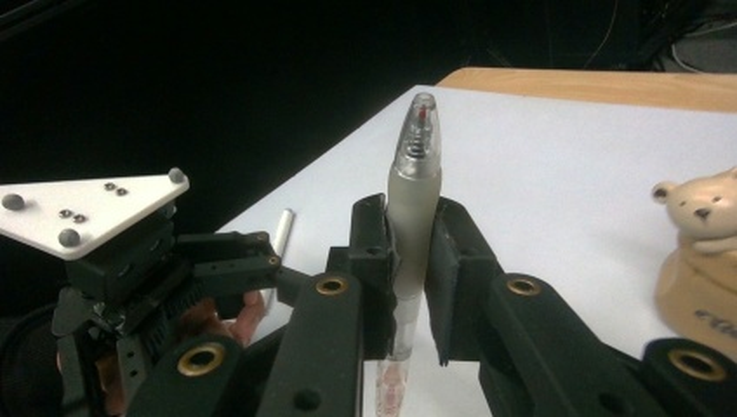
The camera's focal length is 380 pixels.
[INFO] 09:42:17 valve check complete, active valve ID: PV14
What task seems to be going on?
A gripper is holding up a pen over a white surface.
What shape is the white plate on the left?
The white plate is roughly triangular.
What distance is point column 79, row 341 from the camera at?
175 mm.
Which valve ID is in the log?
Valve PV14
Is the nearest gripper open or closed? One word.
Closed
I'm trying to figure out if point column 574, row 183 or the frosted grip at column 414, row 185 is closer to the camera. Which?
The frosted grip at column 414, row 185.
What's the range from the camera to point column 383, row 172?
448 mm.
